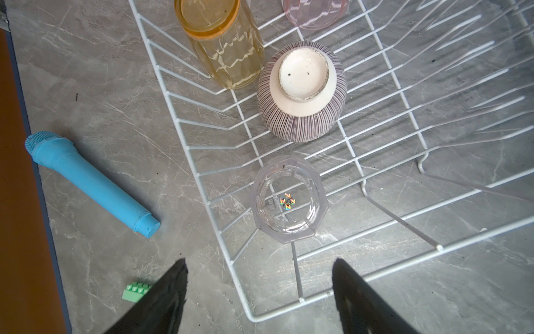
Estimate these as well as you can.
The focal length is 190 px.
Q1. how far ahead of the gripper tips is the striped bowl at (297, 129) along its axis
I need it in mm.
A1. 144 mm in the pointing direction.

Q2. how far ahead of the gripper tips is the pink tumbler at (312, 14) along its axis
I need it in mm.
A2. 245 mm in the pointing direction.

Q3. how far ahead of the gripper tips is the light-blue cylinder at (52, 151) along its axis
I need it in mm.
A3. 199 mm in the pointing direction.

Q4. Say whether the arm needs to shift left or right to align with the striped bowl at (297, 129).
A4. Looks like right.

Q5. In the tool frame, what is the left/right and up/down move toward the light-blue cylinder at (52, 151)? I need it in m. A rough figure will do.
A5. The gripper should go 0.31 m left and 0.02 m down.

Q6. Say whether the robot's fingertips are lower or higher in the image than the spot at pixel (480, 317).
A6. In the image, the robot's fingertips appear higher than the spot at pixel (480, 317).

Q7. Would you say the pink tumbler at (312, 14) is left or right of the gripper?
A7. Right, no doubt.

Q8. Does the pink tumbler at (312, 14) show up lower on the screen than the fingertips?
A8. No.

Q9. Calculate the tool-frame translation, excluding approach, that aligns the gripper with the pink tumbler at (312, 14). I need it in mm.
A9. The sideways and vertical offset from the gripper's axis to the pink tumbler at (312, 14) is 74 mm right and 142 mm up.

